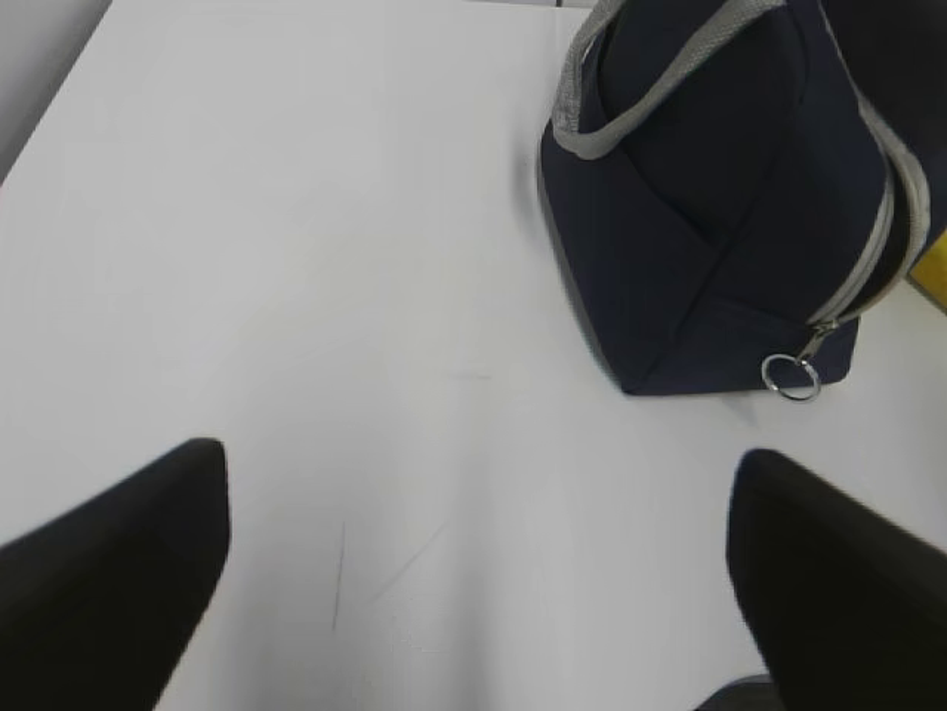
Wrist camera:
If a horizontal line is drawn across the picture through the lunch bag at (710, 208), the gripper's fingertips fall below it.
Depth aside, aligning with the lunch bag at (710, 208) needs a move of 104 mm to the right and 6 mm up.
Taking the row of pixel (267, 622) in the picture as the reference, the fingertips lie above it.
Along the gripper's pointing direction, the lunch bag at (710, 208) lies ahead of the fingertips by 230 mm.
